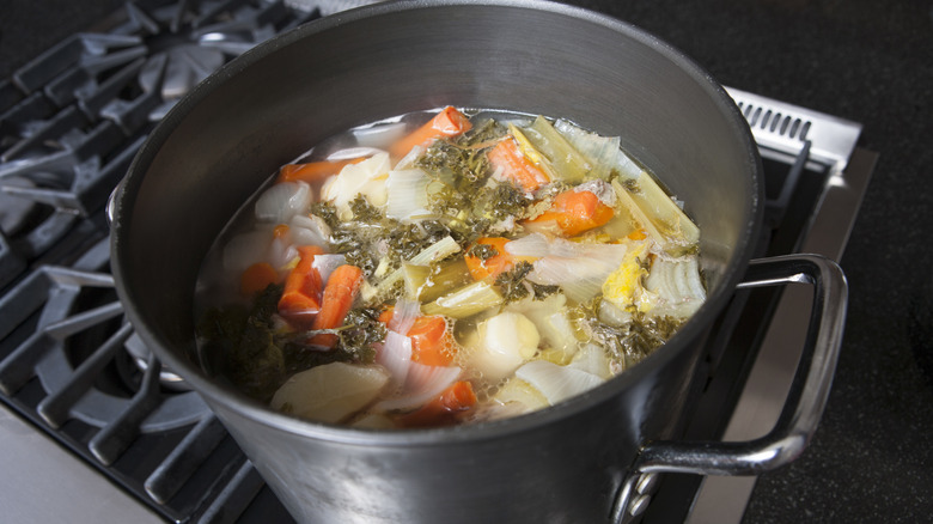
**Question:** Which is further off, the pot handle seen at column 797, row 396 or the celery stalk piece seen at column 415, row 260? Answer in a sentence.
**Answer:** From the camera's viewpoint, the farther of the pot handle seen at column 797, row 396 and the celery stalk piece seen at column 415, row 260 is the celery stalk piece.

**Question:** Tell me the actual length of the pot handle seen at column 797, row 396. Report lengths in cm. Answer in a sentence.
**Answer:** Along its longest axis, the pot handle seen at column 797, row 396 measures 13.5 cm.

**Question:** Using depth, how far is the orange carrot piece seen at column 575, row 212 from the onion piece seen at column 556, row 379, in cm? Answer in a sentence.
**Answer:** A string stretched from the orange carrot piece seen at column 575, row 212 to the onion piece seen at column 556, row 379 would measure 12.6 cm.

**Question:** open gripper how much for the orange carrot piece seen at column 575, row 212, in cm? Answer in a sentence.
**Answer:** The orange carrot piece seen at column 575, row 212 is approximately 2.5 cm in width.

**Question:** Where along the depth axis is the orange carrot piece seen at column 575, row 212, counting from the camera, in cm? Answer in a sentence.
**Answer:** The distance between the lens and the orange carrot piece seen at column 575, row 212 is 55.0 cm.

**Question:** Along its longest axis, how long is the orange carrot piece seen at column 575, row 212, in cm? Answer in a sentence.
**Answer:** Judging from the image, the orange carrot piece seen at column 575, row 212 is about 4.8 cm long.

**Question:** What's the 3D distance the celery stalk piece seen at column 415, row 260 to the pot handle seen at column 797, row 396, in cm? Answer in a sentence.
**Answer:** Measured in 3D, the distance from the celery stalk piece seen at column 415, row 260 to the pot handle seen at column 797, row 396 is 22.8 cm.

